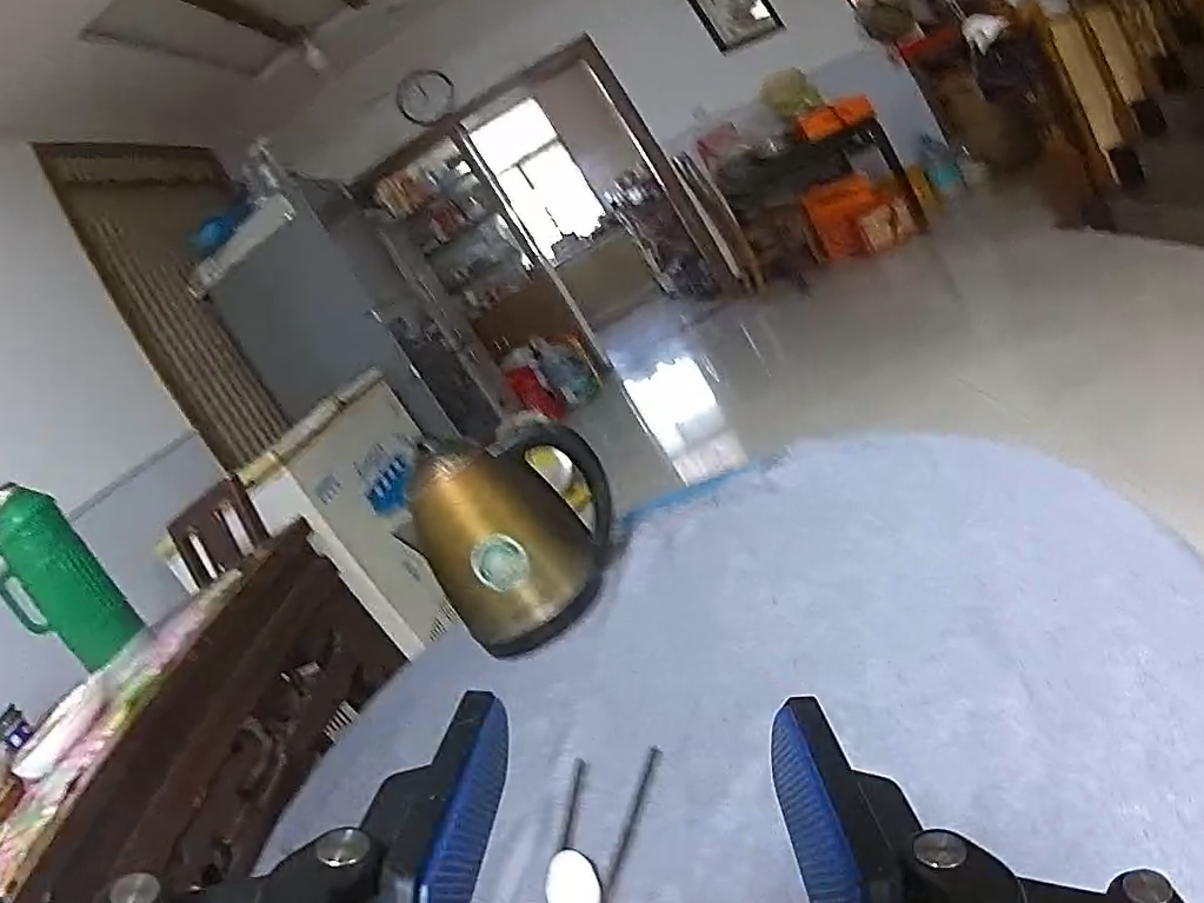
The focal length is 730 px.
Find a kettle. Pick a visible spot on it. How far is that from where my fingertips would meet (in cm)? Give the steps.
Where the fingertips would meet: at (638, 720), depth ≈ 12.9 cm
Kettle: at (512, 553), depth ≈ 68.5 cm
Ahead = object depth - fingertip depth = 68.5 - 12.9 = 55.6 cm
Right of the fingertips ≈ -11.5 cm
Down from the fingertips ≈ -0.5 cm
Distance = √(ahead² + right² + down²) = √(55.6² + (-11.5)² + (-0.5)²) = 56.8 cm
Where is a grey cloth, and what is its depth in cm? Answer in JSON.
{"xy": [1003, 638], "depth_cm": 40.0}
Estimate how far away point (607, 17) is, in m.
3.63
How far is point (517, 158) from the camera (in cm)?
415.3
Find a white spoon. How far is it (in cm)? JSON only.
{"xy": [571, 883], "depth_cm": 41.9}
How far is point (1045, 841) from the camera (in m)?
0.28
